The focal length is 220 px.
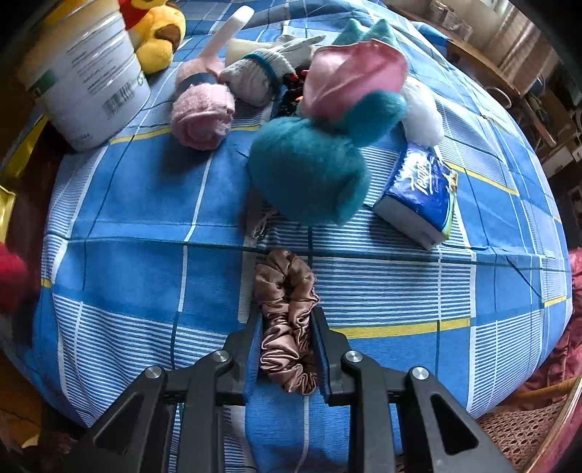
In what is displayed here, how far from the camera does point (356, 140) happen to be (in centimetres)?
9.7

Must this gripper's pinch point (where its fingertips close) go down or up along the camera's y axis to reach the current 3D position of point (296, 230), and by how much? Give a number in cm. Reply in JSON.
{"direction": "up", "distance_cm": 5.1}

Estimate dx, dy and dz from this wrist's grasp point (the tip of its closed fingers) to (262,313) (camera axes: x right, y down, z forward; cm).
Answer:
(-1.3, -0.5, -1.5)

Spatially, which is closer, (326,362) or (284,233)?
(326,362)

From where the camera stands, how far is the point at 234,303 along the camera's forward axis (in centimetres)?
12.5

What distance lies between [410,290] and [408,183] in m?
0.070

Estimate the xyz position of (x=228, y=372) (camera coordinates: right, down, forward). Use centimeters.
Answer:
(-2.1, 4.3, 7.2)

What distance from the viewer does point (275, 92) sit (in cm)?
16.9

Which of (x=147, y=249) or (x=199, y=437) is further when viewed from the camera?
(x=147, y=249)

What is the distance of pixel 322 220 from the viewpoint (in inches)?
4.49

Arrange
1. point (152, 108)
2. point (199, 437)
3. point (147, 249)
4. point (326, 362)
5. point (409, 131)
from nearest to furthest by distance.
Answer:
point (199, 437) → point (326, 362) → point (147, 249) → point (409, 131) → point (152, 108)

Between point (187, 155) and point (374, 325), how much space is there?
7.22 inches

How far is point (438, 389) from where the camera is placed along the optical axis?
0.054 metres

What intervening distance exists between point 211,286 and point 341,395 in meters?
0.094

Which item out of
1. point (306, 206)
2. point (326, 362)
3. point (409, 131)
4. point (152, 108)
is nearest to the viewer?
point (326, 362)

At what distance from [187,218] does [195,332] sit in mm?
75

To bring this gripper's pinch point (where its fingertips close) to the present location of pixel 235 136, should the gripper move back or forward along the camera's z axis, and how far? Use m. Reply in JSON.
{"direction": "forward", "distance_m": 0.031}

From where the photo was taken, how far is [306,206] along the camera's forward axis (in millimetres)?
110

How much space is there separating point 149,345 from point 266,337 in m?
0.077

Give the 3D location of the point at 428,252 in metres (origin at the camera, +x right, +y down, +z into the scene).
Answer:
(0.102, -0.001, 0.138)

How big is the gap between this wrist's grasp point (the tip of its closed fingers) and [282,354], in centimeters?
2.9

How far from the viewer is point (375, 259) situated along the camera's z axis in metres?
0.136

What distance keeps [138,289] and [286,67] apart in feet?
0.706

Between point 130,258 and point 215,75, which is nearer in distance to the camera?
point 130,258

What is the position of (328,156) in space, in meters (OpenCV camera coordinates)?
(0.019, -0.045, 0.094)

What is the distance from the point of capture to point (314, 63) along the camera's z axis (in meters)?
0.099

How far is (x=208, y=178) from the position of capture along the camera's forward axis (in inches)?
5.88
